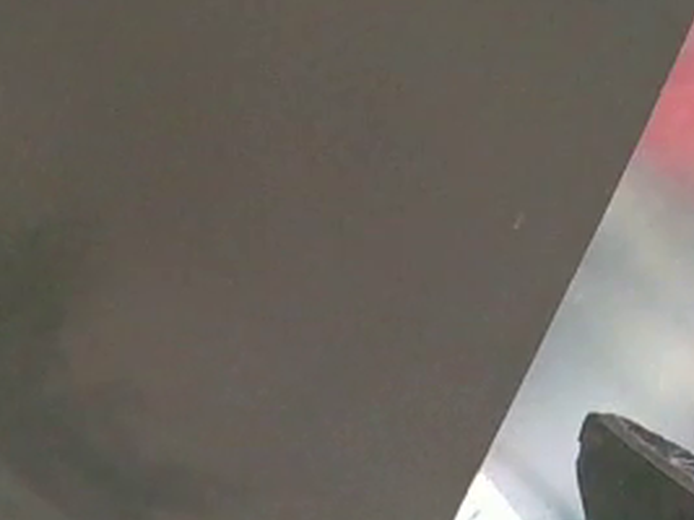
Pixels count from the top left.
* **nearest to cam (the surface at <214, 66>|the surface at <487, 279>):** surface at <214, 66>
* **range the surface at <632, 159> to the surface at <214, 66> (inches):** 7.2
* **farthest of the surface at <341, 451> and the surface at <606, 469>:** surface at <341, 451>
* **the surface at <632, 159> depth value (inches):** 17.3
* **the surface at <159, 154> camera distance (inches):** 14.6
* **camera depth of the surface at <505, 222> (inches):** 16.7
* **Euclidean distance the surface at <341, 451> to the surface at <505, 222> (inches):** 4.5
